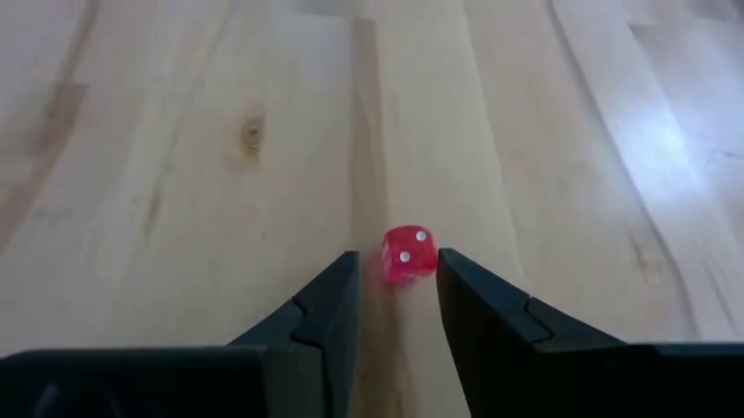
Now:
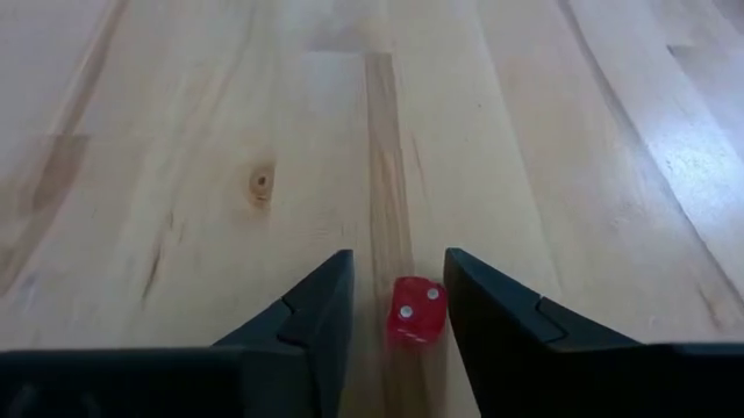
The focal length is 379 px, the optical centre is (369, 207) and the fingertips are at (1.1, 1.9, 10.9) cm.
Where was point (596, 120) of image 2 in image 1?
[560, 89]
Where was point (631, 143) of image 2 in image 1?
[590, 115]
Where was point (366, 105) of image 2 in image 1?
[350, 67]
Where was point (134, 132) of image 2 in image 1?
[130, 83]
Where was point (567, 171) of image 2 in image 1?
[531, 135]
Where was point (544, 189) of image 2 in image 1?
[509, 150]
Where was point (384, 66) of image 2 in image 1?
[367, 32]
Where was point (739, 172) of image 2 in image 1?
[681, 144]
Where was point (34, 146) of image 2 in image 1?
[36, 91]
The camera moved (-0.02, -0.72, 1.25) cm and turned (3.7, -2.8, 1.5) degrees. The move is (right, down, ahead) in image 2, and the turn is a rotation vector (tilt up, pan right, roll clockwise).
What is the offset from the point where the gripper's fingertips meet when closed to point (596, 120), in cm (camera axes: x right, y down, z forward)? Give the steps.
In image 1: (560, 89)
Lens distortion: small
With the camera's turn undone = (560, 89) rotated by (-3.7, 2.8, -1.5) degrees = (577, 107)
Disparity in x = 577 − 596 = -19 px
Pixels from centre = 577 − 369 = 208 px
Depth = (focal length × move right − pixels from centre × move ahead) ÷ disparity = (379 × (-0.02) − 208 × 1.25) ÷ (-19) = (-7.58 − 260) ÷ (-19) = -267.58 ÷ (-19) = 14.1 cm
Right of the camera ≈ 8.6 cm
Down from the camera ≈ -3.3 cm
Offset = (right, down, depth) − fingertips = (8.6, -3.3, 14.1) − (1.1, 1.9, 10.9) = (7.5, -5.2, 3.2) cm
Between the fingers? no
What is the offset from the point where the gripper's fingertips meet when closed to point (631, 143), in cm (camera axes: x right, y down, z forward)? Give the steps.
In image 1: (590, 115)
Lens distortion: small, but there's too little parallax to triangulate reliably
Depth ≈ 13.4 cm
Right of the camera = (x − centre x) × depth ÷ focal length = (631 − 369) × 13.4 ÷ 379 = 9.3 cm
Down from the camera = (y − centre y) × depth ÷ focal length = (143 − 207) × 13.4 ÷ 379 = -2.3 cm
Offset = (right, down, depth) − fingertips = (9.3, -2.3, 13.4) − (1.1, 1.9, 10.9) = (8.2, -4.2, 2.5) cm
Between the fingers? no
